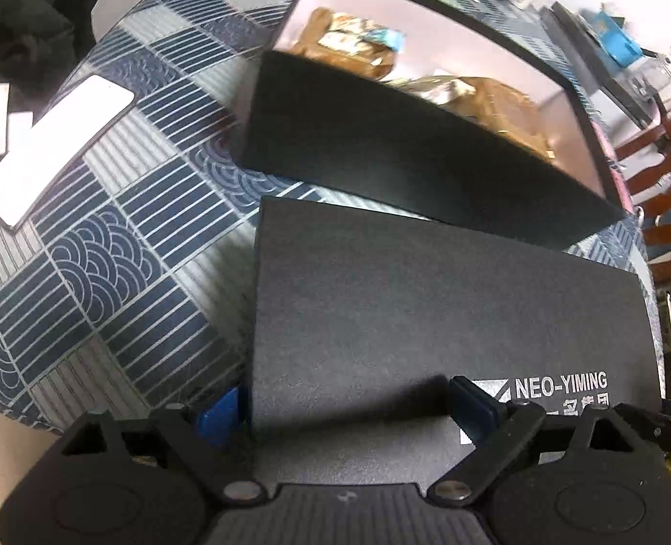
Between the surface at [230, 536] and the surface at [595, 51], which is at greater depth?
The surface at [595, 51].
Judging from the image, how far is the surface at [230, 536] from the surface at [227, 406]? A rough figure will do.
74 mm.
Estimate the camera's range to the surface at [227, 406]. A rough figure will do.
116 mm.
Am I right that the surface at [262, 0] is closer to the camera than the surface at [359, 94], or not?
No.
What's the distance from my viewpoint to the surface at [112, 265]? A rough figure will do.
216 mm.
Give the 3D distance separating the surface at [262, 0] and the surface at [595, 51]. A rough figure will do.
981 mm.
